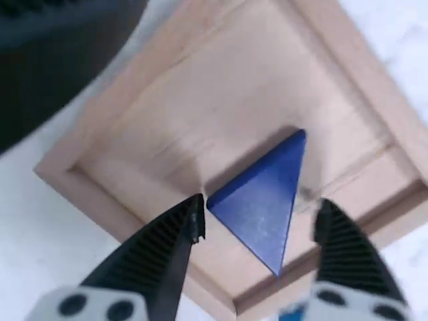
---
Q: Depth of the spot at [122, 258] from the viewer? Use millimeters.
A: 90 mm
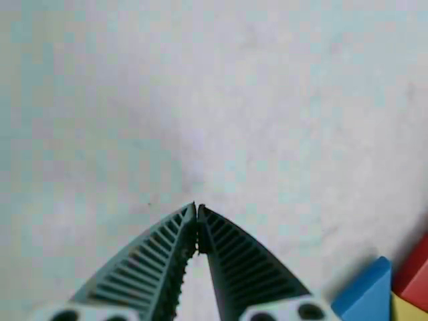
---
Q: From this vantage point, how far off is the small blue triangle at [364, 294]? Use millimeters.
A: 138 mm
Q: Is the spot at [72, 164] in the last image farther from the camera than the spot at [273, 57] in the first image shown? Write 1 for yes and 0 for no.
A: 1
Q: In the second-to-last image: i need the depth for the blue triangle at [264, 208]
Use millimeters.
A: 114 mm
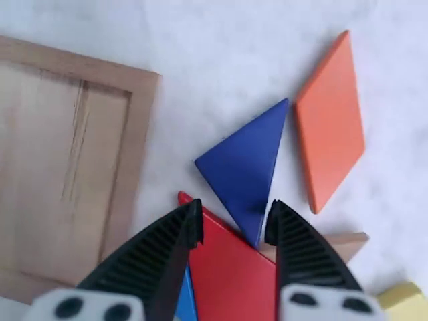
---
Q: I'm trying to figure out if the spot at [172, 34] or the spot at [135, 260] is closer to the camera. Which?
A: the spot at [135, 260]
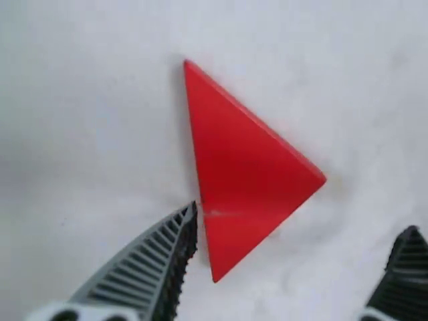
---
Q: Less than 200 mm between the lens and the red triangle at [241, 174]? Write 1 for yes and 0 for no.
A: 1
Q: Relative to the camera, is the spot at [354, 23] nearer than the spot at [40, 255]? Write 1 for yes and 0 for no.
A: 1
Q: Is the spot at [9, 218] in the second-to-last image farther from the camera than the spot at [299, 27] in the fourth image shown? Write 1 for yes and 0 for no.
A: 1
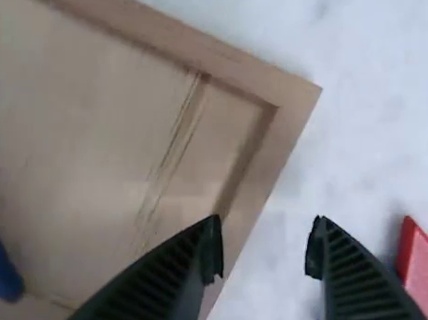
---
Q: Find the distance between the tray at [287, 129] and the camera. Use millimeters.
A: 125 mm
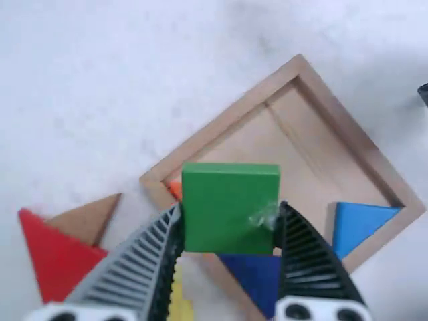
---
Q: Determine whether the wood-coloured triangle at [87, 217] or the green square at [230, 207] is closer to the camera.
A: the green square
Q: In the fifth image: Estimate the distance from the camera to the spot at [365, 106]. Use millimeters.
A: 120 mm
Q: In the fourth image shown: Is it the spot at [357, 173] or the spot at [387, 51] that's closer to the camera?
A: the spot at [387, 51]
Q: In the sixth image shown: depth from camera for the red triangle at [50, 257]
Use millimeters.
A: 181 mm
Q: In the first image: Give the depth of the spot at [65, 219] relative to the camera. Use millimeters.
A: 130 mm
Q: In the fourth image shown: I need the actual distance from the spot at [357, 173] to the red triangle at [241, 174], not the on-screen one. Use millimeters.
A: 51 mm
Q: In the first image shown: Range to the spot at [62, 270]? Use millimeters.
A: 142 mm
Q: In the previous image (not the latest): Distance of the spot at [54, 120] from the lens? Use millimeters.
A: 138 mm
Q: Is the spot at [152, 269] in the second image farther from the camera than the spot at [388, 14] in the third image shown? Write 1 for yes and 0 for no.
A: 0
